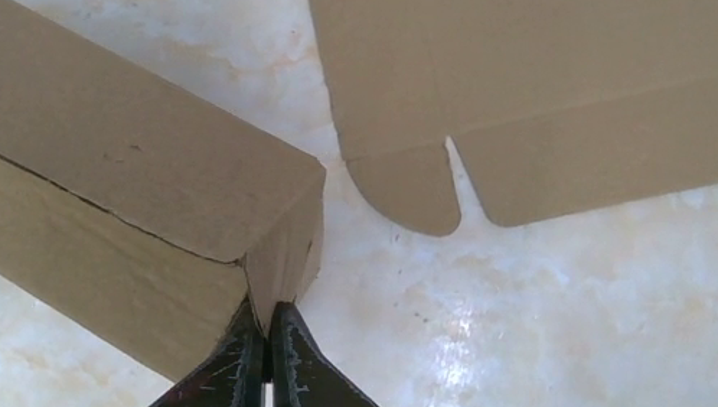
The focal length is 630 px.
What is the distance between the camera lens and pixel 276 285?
0.146m

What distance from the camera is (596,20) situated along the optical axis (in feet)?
1.207

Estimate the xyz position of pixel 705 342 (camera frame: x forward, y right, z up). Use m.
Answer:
(0.353, 0.185, -0.075)

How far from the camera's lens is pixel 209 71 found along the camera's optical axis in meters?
0.355

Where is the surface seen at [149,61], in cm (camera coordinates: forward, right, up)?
(35.4, -12.2, 8.2)

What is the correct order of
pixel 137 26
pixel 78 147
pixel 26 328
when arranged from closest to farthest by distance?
pixel 78 147 → pixel 26 328 → pixel 137 26

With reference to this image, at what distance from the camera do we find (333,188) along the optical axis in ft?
1.151

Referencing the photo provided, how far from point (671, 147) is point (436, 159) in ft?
0.405

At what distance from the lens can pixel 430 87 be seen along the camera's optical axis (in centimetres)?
36.1

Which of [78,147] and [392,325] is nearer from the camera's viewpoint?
[78,147]

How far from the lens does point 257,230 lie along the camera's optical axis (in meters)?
0.139

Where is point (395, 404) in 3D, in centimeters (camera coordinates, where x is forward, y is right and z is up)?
(33.6, 1.9, -10.9)

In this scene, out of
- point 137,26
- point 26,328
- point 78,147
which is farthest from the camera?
point 137,26

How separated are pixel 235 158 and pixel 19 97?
2.20 inches

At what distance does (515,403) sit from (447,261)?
0.083 m

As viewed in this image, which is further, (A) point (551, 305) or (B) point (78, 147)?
(A) point (551, 305)

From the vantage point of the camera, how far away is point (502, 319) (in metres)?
0.347

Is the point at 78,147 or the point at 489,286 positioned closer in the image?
the point at 78,147

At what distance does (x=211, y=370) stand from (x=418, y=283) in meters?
0.256

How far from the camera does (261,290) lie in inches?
5.51

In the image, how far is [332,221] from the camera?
0.348 meters

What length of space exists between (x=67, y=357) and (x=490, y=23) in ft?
0.992

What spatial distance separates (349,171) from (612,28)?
0.545 feet
